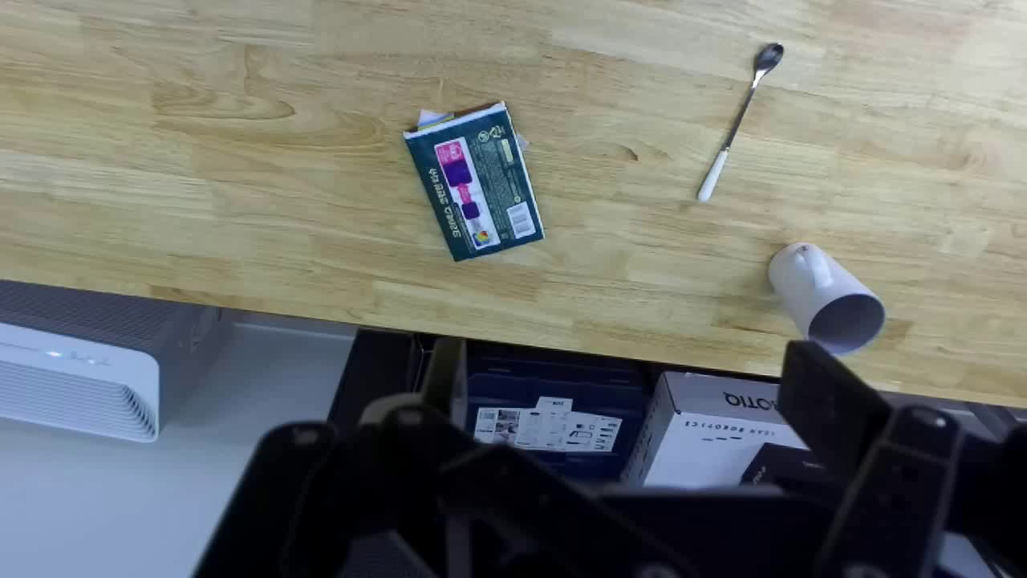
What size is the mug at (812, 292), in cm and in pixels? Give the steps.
Real size: about 14.2 cm
Endpoints: (772, 258), (869, 341)
Apparent size = sqrt((869 - 772)^2 + (341 - 258)^2) = 128 px
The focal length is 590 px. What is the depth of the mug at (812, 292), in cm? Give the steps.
Distance = focal length * real size / apparent size = 590 * 14.2 / 128 = 65.5 cm
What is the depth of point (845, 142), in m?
0.652
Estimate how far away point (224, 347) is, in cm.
145.1
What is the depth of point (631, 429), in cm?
120.5
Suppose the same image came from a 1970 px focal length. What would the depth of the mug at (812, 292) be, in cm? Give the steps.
Distance = focal length * real size / apparent size = 1970 * 14.2 / 128 = 218.5 cm
